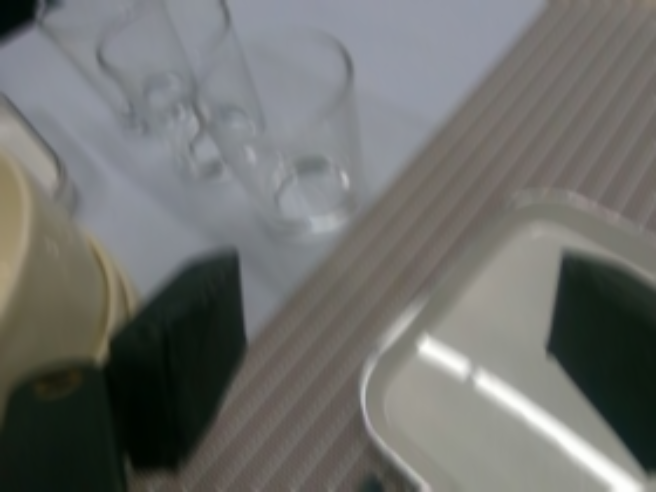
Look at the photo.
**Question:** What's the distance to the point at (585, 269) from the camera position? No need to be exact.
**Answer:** 3 inches

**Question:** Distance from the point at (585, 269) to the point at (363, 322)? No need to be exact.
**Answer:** 6 inches

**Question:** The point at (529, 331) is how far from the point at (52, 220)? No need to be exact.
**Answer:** 8 inches

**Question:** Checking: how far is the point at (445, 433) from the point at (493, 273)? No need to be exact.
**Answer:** 3 inches

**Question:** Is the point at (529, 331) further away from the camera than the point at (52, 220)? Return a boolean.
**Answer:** true

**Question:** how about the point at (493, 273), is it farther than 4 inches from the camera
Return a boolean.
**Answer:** true

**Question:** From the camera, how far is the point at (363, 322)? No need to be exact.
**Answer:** 9 inches

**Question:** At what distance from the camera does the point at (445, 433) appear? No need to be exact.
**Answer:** 7 inches

